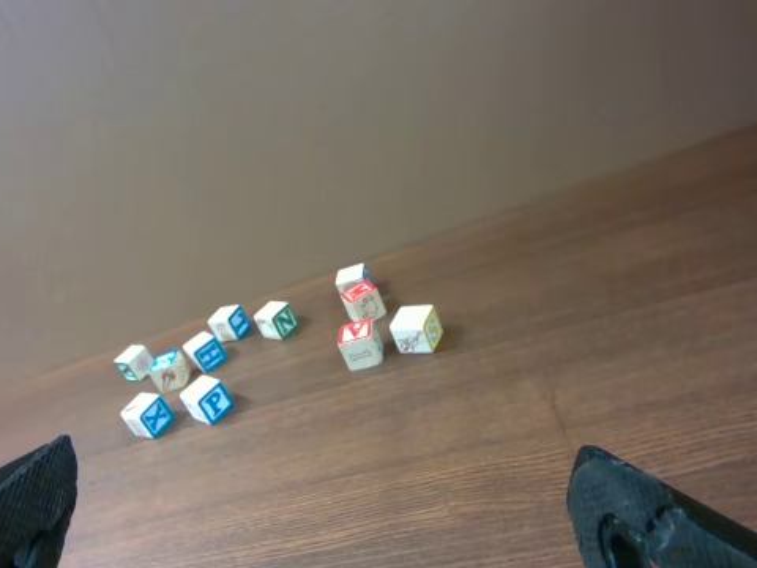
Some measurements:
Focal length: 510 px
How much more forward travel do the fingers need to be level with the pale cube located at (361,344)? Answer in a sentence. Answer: For the fingertips to be even with the pale cube located at (361,344), the arm must advance 29.7 cm.
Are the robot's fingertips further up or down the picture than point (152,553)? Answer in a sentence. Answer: In the picture, the robot's fingertips appear further up.
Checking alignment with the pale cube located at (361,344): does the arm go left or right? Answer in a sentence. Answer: Compared with the jaws, the pale cube located at (361,344) is off to the right.
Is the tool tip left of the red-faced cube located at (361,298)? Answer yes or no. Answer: Yes
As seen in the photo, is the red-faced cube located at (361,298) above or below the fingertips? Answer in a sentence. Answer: In the photo, the red-faced cube located at (361,298) is above the fingertips.
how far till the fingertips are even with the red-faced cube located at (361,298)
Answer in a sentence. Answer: Counting only the direction the gripper points, the red-faced cube located at (361,298) is ahead of the jaw tips by 36.8 cm.
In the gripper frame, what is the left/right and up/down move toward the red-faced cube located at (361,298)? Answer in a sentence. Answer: The in-plane displacement from the gripper axis to the red-faced cube located at (361,298) amounts to 3.4 cm right and 14.6 cm down.
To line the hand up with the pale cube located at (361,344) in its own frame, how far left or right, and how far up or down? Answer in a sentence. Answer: In the gripper frame, pointing the fingers straight at the pale cube located at (361,344) calls for a shift of 3.0 cm right and 15.4 cm down.
